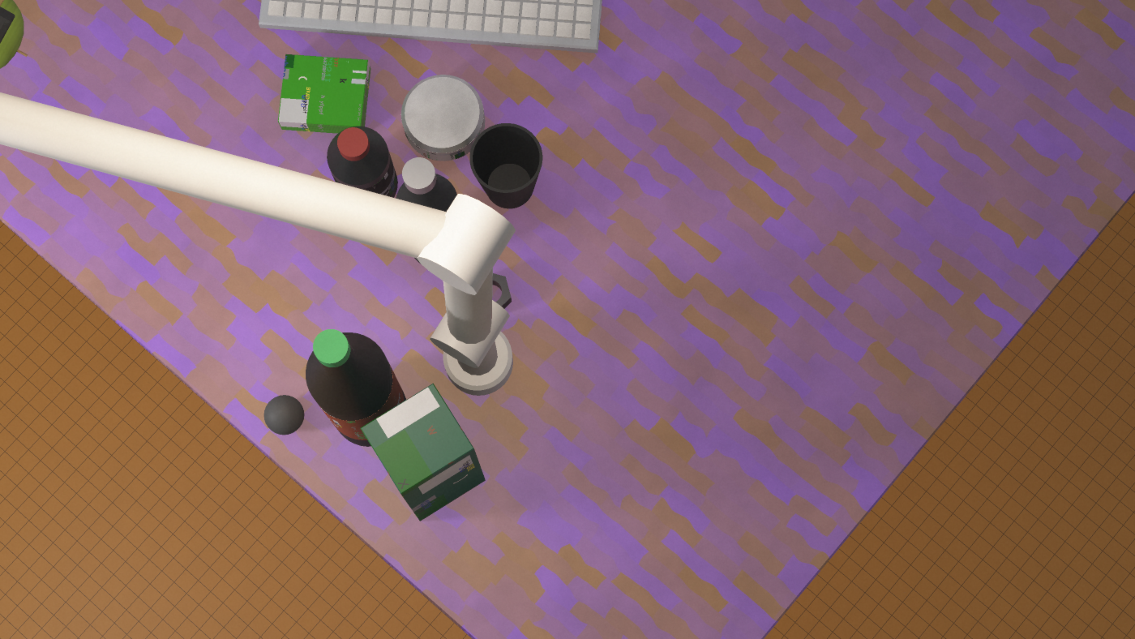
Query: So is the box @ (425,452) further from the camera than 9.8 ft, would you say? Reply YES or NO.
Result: NO.
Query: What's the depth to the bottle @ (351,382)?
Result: Close to 5.4 ft.
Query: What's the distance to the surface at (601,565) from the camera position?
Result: It's 6.0 ft away.
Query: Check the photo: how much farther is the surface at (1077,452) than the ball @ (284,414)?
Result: The surface at (1077,452) sits 2.2 ft further back.
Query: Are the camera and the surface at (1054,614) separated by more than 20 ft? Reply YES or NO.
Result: NO.
